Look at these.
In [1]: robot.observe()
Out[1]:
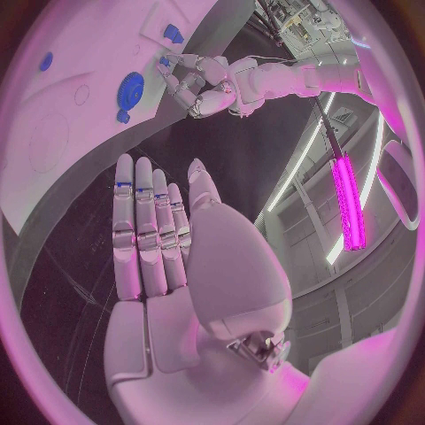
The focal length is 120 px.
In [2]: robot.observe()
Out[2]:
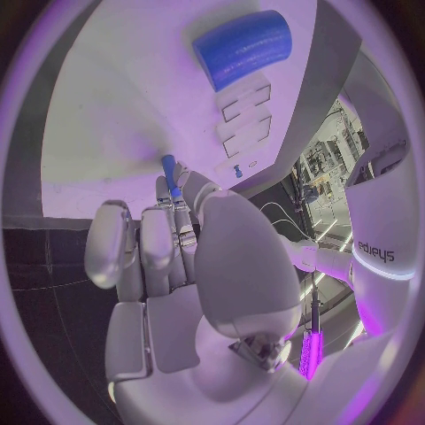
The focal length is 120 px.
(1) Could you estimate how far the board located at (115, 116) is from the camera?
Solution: 70 mm
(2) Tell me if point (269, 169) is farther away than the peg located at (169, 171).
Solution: yes
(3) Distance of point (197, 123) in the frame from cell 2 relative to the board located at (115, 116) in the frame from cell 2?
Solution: 83 mm
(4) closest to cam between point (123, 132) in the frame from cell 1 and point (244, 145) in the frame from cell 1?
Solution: point (123, 132) in the frame from cell 1
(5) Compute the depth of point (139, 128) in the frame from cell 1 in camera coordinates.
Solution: 272 mm
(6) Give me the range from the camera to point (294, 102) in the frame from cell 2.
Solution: 124 mm
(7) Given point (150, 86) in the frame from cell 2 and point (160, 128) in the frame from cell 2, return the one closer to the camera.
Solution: point (150, 86) in the frame from cell 2
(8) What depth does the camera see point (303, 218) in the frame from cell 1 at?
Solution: 2223 mm
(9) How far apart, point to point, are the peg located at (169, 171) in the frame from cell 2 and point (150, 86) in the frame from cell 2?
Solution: 73 mm
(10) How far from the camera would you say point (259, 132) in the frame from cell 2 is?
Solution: 139 mm
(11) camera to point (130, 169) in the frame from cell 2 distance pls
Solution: 133 mm
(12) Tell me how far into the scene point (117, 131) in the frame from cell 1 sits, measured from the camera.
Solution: 187 mm
